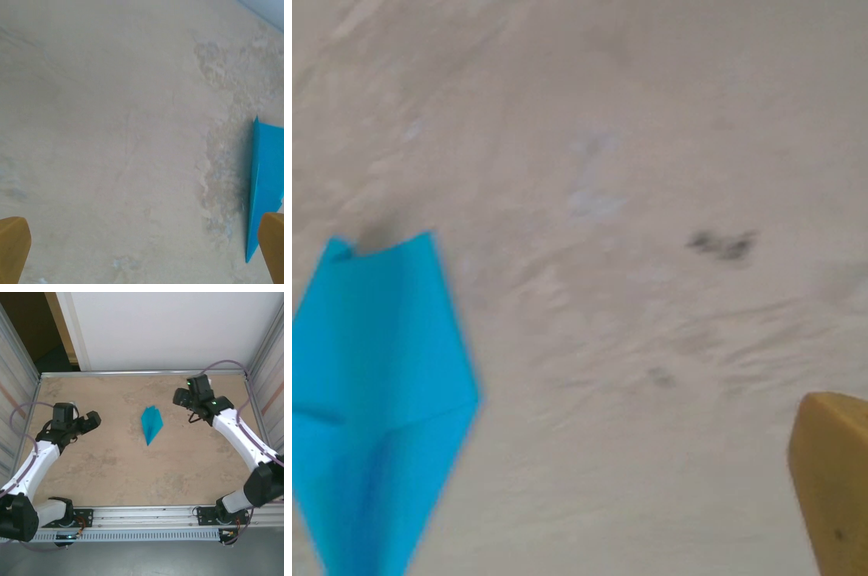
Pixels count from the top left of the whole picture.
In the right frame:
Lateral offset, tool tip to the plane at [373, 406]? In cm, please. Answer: 8.4 cm left.
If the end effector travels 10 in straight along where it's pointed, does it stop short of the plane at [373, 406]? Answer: No.
